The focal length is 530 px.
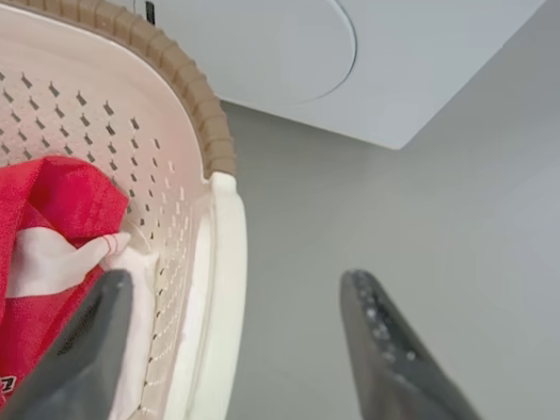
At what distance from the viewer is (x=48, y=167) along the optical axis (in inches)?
11.07

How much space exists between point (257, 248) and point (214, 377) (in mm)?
171

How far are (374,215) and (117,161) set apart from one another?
163 millimetres

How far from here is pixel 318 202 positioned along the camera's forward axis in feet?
1.11

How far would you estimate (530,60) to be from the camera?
40.8 cm

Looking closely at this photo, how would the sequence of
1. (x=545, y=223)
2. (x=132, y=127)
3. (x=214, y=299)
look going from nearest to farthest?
(x=214, y=299) < (x=132, y=127) < (x=545, y=223)

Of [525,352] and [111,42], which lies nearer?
[111,42]

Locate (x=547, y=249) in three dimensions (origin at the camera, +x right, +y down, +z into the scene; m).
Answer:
(0.170, 0.026, 0.353)

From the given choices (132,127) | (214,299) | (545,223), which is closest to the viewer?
(214,299)

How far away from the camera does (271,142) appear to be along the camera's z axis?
1.141 ft

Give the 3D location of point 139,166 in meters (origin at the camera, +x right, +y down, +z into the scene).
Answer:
(-0.072, -0.022, 0.265)

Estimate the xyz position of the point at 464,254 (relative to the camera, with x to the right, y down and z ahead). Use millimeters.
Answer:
(115, 28, 343)

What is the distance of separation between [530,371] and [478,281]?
60mm

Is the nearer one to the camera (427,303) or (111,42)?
(111,42)

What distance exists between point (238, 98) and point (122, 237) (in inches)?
4.34

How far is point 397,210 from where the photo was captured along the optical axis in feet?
1.14

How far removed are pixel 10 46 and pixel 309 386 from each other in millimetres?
232

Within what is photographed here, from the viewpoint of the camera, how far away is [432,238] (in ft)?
1.13

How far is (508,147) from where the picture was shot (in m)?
0.38

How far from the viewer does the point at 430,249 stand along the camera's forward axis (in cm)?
34.1

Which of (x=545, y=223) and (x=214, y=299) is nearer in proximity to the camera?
(x=214, y=299)

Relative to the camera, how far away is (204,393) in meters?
0.15

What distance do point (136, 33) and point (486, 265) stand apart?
25.1cm
